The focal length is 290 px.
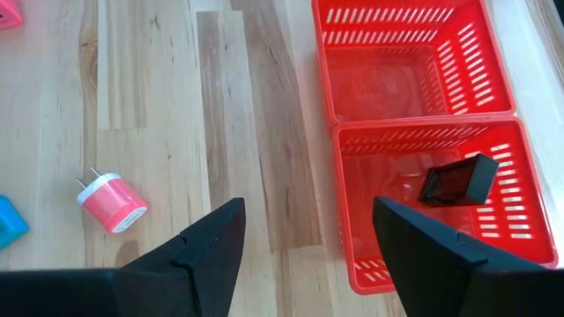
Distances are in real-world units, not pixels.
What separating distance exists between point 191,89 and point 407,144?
19.8cm

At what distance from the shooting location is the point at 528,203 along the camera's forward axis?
215 millimetres

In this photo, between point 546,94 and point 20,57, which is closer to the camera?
point 20,57

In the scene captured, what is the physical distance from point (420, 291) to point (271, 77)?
0.23 m

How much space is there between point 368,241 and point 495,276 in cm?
19.7

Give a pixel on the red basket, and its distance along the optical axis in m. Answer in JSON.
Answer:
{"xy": [414, 61], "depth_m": 0.291}

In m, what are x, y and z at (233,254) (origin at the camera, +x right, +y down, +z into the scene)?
(-0.016, 0.030, 0.088)

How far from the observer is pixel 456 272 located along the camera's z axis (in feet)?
0.21

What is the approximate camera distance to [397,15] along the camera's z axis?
0.26 metres

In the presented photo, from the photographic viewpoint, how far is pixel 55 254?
21.5 centimetres

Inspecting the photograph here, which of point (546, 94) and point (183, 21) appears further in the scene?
point (546, 94)

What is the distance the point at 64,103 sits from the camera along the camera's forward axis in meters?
0.24

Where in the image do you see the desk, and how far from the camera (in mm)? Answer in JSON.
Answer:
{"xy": [159, 105], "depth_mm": 251}

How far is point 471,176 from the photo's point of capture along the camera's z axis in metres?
0.20

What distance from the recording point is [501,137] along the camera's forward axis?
0.23m

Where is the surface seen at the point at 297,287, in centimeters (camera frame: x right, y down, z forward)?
(0.8, 10.5, 23.0)

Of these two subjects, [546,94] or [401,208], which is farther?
[546,94]

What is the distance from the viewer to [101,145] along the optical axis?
0.24 meters

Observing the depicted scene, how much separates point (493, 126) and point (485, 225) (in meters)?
0.09
